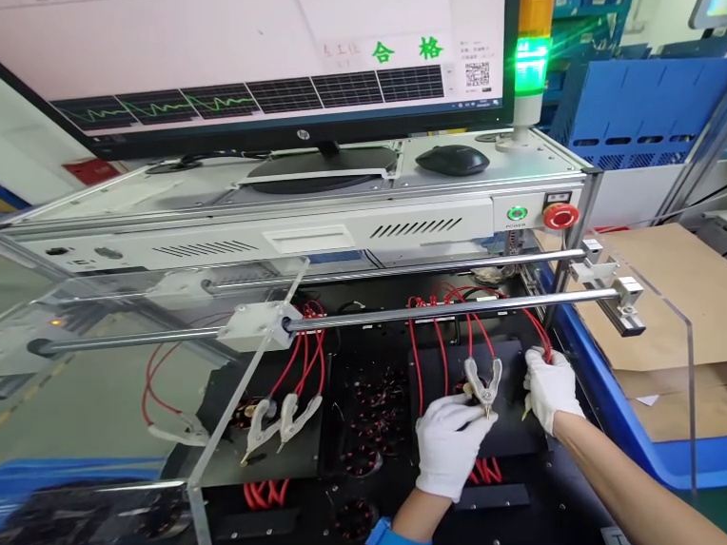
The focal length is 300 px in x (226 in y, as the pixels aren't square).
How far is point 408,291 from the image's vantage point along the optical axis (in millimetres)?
786

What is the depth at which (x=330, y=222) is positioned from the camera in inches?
14.31

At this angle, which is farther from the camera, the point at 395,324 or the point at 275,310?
the point at 395,324

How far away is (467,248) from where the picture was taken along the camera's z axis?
910 millimetres

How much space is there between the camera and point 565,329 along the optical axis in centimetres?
47.8

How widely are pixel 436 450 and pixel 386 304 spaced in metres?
0.495

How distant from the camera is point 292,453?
47.2 centimetres

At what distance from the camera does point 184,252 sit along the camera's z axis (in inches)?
17.29

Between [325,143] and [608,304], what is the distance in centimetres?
46.8

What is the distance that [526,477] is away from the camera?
1.133ft

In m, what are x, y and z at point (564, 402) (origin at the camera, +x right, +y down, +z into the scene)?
(0.219, 0.196, 0.279)

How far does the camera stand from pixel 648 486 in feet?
0.651

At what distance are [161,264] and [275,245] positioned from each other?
150mm

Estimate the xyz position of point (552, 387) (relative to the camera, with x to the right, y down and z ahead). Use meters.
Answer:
(0.215, 0.180, 0.296)

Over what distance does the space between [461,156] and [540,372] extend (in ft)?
1.171

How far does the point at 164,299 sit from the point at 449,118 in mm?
441

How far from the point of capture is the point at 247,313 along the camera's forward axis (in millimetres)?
351

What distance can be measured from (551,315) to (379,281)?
18.37 inches

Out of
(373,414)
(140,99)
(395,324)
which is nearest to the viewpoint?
(140,99)

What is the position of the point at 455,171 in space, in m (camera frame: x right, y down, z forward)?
(0.108, -0.161, 0.348)

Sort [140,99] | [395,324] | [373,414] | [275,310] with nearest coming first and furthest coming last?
[275,310] → [140,99] → [373,414] → [395,324]

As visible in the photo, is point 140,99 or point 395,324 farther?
point 395,324
